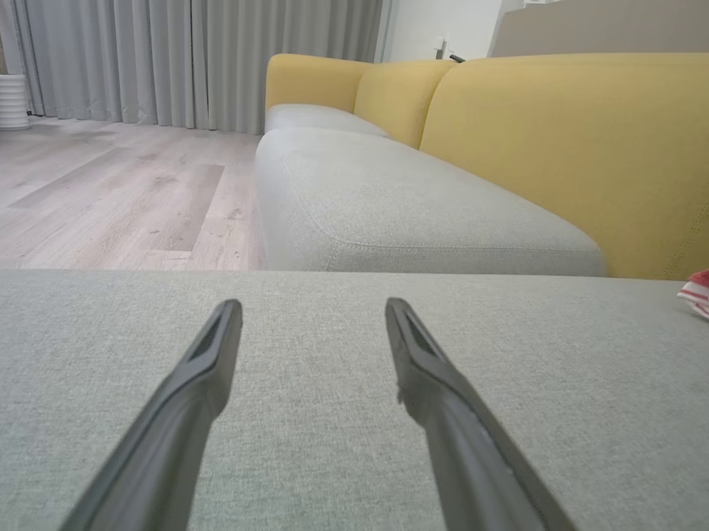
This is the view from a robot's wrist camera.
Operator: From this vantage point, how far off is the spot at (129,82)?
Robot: About 292 cm
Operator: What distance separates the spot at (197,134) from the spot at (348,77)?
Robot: About 138 cm
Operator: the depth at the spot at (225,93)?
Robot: About 316 cm
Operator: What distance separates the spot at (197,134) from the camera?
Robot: About 298 cm
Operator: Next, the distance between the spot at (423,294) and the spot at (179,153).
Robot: About 239 cm
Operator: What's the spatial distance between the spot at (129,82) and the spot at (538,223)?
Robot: About 353 cm
